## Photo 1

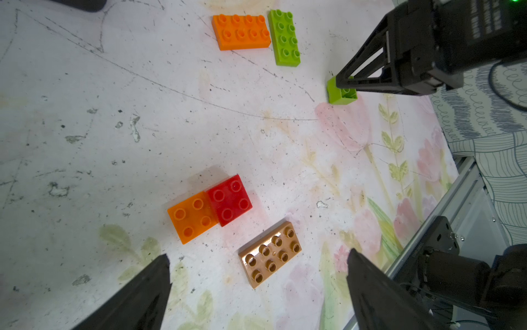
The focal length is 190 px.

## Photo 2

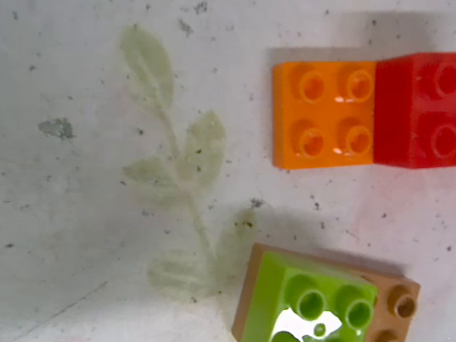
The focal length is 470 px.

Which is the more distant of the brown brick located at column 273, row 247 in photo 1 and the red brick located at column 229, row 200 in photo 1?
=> the brown brick
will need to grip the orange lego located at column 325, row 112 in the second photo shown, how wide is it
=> roughly 1.3 inches
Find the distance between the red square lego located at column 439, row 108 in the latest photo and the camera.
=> roughly 5.4 inches
